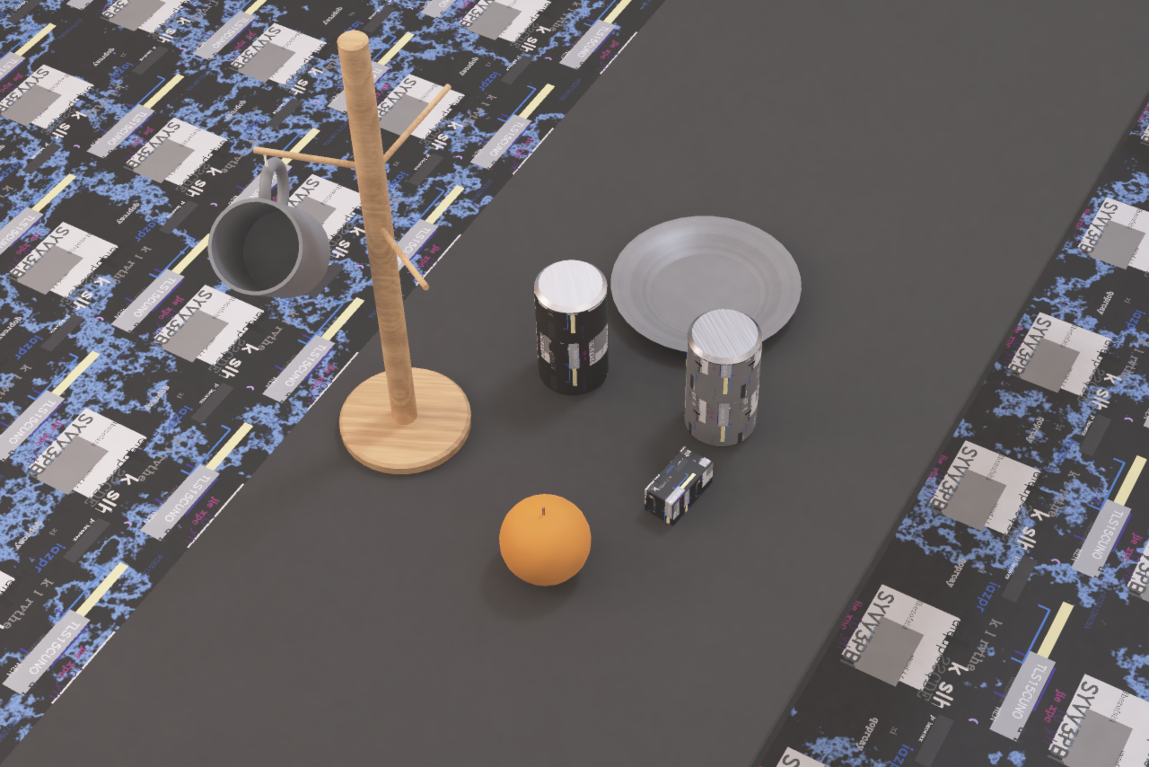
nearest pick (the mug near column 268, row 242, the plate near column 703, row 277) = mug
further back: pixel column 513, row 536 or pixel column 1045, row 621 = pixel column 1045, row 621
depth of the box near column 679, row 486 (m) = 1.70
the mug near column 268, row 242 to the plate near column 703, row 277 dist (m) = 0.47
